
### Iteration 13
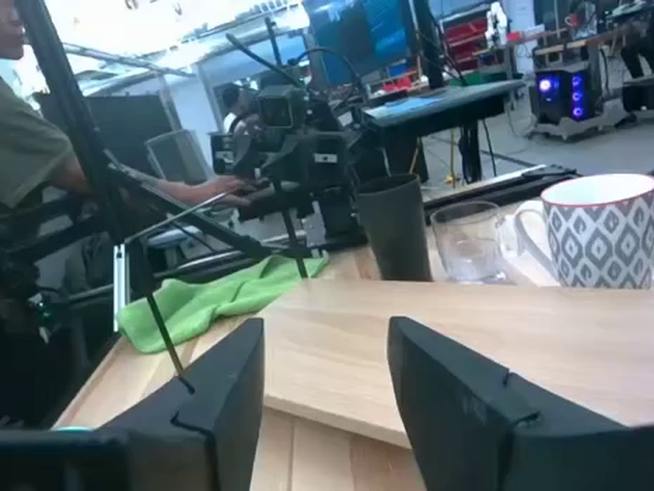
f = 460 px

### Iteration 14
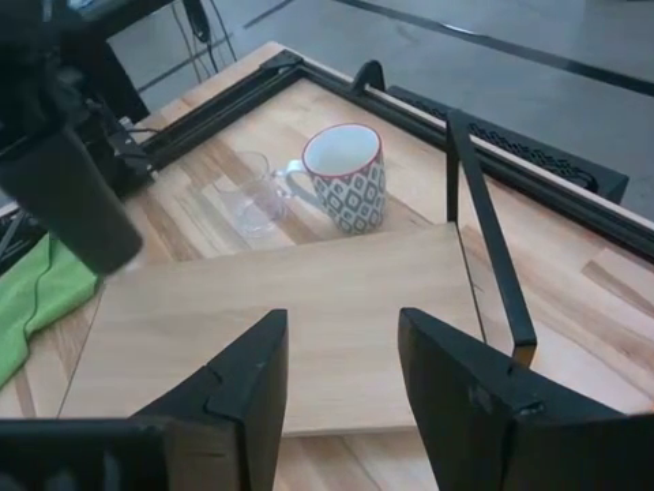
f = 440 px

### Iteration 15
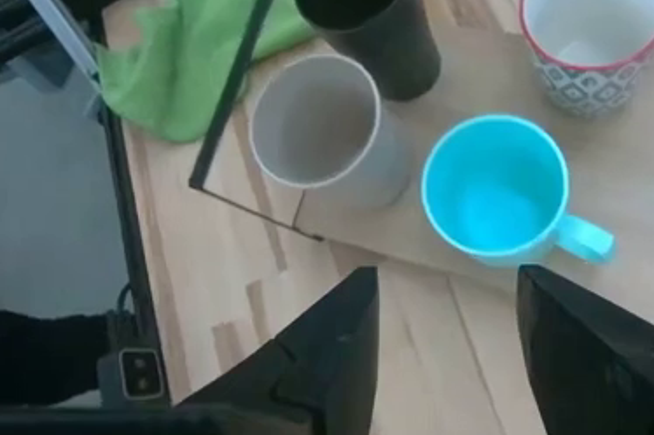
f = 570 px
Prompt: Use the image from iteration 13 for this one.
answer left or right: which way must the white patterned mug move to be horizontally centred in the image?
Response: Left.

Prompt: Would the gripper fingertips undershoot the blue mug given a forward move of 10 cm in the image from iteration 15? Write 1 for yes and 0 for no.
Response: 1

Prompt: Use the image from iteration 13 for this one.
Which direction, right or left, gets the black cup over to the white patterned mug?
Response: Right.

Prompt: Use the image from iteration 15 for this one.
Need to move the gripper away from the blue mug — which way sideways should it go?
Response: Left.

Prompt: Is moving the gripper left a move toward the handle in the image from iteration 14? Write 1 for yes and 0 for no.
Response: 1

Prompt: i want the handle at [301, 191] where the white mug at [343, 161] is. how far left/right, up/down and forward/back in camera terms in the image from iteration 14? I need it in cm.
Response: Right 4.4 cm, then up 2.4 cm, then back 5.9 cm.

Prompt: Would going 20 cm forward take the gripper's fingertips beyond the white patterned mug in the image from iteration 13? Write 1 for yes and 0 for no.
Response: 0

